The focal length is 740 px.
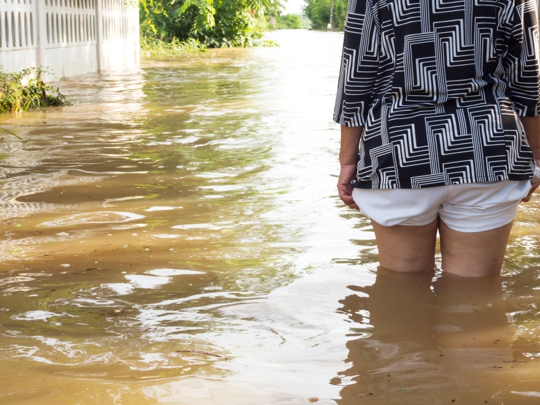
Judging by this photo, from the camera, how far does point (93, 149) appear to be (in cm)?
714

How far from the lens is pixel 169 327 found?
9.60ft

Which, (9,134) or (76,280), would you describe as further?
(9,134)

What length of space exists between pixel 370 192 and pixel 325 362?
640 mm

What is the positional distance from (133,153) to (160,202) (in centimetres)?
200

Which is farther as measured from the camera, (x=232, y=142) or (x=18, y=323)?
(x=232, y=142)

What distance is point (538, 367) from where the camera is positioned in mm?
2469

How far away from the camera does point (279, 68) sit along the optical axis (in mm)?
18468

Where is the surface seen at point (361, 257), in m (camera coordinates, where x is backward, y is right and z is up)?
(-3.83, 0.47, -0.29)

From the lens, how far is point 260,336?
9.32 feet

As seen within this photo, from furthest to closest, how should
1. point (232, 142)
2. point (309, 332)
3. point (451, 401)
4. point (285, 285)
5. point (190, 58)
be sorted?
point (190, 58)
point (232, 142)
point (285, 285)
point (309, 332)
point (451, 401)

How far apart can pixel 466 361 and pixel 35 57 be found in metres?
12.2

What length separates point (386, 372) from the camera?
2480mm

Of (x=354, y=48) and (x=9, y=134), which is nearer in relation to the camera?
(x=354, y=48)

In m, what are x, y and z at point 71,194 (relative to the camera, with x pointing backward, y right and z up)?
(-5.31, -1.42, 0.06)

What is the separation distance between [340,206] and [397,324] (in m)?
2.08

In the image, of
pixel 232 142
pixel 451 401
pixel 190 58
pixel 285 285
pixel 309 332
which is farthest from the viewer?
pixel 190 58

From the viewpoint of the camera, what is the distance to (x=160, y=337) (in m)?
2.82

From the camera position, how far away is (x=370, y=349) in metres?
2.69

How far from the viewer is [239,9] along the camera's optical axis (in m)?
32.6

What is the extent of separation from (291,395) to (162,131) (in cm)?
622

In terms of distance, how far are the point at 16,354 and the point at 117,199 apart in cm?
253

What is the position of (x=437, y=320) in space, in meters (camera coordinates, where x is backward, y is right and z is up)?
(-2.93, 0.66, -0.47)
